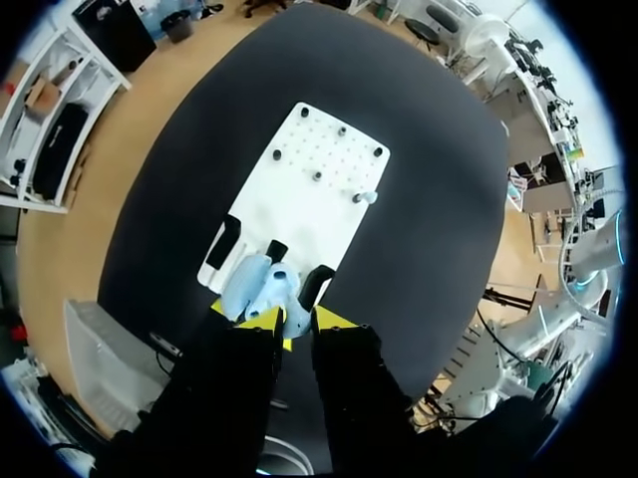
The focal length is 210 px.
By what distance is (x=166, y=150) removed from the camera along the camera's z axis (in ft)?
0.858

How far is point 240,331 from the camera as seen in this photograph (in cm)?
8.5

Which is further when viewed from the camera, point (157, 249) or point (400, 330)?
point (400, 330)

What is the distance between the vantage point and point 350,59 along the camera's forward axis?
0.295m

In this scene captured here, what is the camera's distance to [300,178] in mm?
270

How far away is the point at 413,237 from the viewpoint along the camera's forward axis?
287 mm

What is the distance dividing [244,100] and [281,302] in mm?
301

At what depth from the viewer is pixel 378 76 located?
0.297m

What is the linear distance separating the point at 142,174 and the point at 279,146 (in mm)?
230

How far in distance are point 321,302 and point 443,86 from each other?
515mm

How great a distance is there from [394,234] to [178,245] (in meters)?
0.305

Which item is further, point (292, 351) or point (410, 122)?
point (410, 122)

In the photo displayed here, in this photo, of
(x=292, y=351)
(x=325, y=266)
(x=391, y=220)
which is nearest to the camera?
(x=325, y=266)

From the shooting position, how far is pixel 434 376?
280mm

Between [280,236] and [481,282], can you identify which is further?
[481,282]

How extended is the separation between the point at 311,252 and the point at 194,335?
211mm

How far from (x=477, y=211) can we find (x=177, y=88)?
623 mm

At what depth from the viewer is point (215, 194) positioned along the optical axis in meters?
0.265

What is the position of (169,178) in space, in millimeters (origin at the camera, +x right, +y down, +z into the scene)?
(-201, -80, 260)

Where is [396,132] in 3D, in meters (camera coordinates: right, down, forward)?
(0.147, -0.161, 0.292)

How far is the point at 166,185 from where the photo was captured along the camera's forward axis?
0.260 meters

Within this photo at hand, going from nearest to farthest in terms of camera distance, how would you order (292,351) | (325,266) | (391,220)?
(325,266) → (292,351) → (391,220)

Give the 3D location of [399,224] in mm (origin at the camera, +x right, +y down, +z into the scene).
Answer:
(136, -11, 285)
